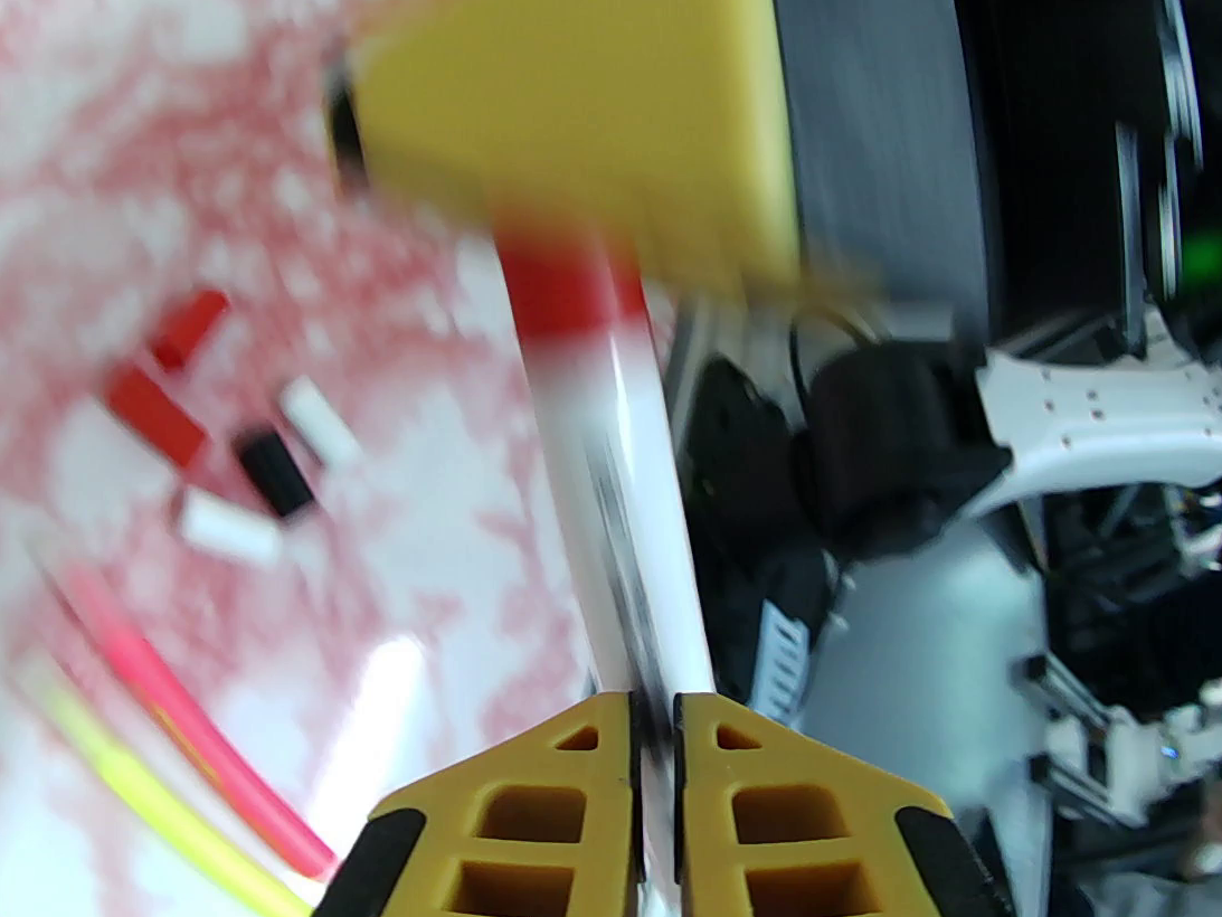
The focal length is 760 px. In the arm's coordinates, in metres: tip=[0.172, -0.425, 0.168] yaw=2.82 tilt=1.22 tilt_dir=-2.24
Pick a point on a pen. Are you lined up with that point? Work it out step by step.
Pen: pixel (645, 468)
Going straight down, the gripper lands at: (261, 724)
Gap right in the image ~ -0.015 m (measured parallel to the ground, though from here the point appears right of the landing spot)
Gap up in the image ~ 0.022 m
Image right, in the arm's axes = (cos(yaw), sin(yaw)) = (cos(2.82), sin(2.82)) = (-0.949, 0.316)
Image up, in the arm's axes = (-sin(yaw), cos(yaw)) = (-0.316, -0.949)
Move = gap right * image right + gap up * image up = -0.015 * (-0.949, 0.316) + 0.022 * (-0.316, -0.949) = (0.007, -0.026) m
New position = tip + move = (0.172, -0.425) + (0.007, -0.026) = (0.179, -0.451) m
Distance to move = sqrt(0.007**2 + (-0.026)**2) = 0.027 m
Lined up (within 0.02 m)? 0.027 >= 0.02, so no
